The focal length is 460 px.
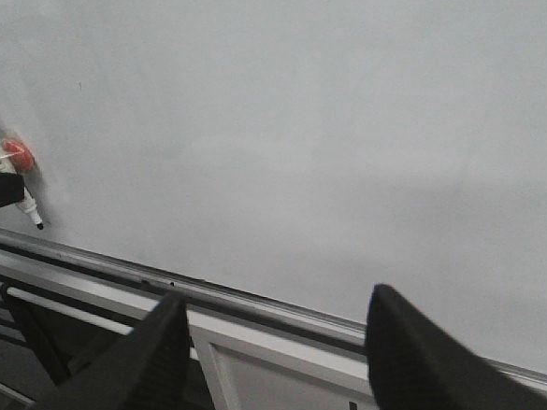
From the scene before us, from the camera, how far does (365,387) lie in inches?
13.61

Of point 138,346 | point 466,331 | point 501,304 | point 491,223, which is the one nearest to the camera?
point 138,346

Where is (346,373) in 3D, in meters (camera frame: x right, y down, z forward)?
(0.055, 0.126, 0.347)

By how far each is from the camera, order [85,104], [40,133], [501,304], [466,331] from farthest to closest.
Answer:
[40,133], [85,104], [466,331], [501,304]

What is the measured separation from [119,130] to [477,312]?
254mm

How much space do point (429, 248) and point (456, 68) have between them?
4.00 inches

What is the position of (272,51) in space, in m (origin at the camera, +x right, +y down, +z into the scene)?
(0.000, -0.077, 0.229)

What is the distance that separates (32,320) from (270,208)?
46.6 centimetres

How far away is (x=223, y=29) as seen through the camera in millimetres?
235

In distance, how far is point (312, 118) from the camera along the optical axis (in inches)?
9.44

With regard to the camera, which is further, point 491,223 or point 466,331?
point 466,331

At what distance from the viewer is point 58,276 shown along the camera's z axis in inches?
19.01

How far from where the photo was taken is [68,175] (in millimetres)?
371

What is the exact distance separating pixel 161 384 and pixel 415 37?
0.173m

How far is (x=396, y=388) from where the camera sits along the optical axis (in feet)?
0.303

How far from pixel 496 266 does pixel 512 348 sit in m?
0.063

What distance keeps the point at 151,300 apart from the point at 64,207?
0.114 meters

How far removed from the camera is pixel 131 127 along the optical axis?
30.6 cm

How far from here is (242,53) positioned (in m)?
0.238

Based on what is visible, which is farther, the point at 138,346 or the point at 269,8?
the point at 269,8

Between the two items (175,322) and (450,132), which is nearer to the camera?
(175,322)

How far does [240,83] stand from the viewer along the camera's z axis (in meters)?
0.248

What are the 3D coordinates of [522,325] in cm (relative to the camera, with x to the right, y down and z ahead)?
(13.9, 6.7, 25.7)
